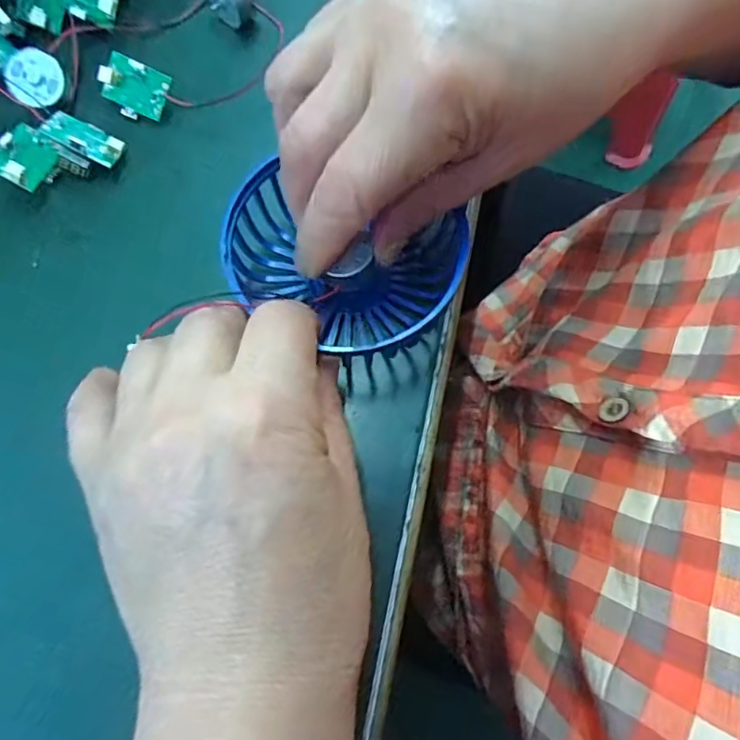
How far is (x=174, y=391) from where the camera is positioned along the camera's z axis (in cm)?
14.8

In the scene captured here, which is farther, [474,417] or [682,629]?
[474,417]

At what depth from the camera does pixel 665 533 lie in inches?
7.95

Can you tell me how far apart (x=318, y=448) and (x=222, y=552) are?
35 millimetres

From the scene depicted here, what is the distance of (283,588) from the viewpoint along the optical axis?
133mm

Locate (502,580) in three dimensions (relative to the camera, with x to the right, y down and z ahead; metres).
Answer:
(0.059, 0.093, 0.241)

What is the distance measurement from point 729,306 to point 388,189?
0.470 feet

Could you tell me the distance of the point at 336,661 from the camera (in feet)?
0.452

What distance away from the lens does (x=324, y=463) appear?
143 mm

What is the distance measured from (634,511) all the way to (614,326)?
0.093m

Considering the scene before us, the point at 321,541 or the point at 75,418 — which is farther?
the point at 75,418

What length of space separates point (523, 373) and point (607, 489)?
0.075m

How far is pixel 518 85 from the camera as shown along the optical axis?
15.4 centimetres

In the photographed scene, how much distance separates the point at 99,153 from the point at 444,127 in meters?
0.166

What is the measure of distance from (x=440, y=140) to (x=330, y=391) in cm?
8.7

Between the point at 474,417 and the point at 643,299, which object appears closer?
the point at 643,299

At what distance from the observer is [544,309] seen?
12.33 inches

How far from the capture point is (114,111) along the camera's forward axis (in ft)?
0.835

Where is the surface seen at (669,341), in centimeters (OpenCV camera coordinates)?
(12.8, -1.2, 23.3)

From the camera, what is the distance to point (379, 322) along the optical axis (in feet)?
0.732

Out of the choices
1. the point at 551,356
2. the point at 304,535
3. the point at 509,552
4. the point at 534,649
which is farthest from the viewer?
the point at 551,356

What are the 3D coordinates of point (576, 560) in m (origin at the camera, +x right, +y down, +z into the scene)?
(0.084, 0.077, 0.221)

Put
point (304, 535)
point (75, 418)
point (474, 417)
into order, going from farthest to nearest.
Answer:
1. point (474, 417)
2. point (75, 418)
3. point (304, 535)
